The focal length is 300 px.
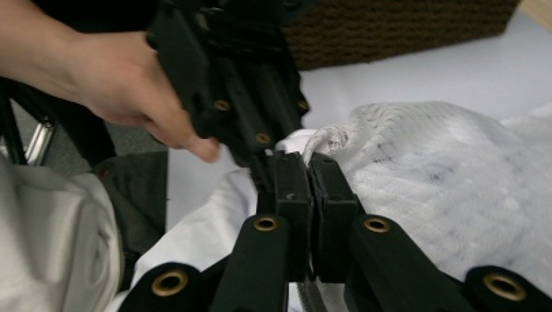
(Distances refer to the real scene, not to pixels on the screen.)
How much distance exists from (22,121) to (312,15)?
5.110 feet

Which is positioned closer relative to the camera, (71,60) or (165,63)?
(165,63)

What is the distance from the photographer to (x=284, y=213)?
0.251 feet

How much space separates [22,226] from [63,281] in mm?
68

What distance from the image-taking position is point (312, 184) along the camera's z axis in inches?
3.61

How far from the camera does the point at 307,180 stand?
88mm

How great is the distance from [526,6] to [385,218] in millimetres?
528

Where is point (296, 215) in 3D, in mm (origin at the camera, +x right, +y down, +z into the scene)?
(5, 15, 77)

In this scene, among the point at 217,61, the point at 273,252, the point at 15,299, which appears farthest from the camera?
the point at 15,299

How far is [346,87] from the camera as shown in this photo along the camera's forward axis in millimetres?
364

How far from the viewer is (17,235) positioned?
0.922 feet

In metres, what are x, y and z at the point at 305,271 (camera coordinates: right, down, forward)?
(0.008, 0.031, 0.078)

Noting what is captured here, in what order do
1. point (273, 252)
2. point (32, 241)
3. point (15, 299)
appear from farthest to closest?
1. point (32, 241)
2. point (15, 299)
3. point (273, 252)

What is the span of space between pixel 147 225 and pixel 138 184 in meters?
0.069

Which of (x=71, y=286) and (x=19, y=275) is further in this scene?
(x=71, y=286)

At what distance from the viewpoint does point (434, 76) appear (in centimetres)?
36.0

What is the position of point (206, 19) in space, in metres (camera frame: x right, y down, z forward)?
(-0.032, -0.062, 0.134)

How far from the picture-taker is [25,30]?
0.648 ft

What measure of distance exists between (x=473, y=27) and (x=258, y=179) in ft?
1.239

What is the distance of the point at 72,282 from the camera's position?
1.021ft

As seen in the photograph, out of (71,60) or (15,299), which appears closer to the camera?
(71,60)

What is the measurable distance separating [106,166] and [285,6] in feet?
1.397

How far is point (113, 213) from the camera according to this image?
38.9 cm
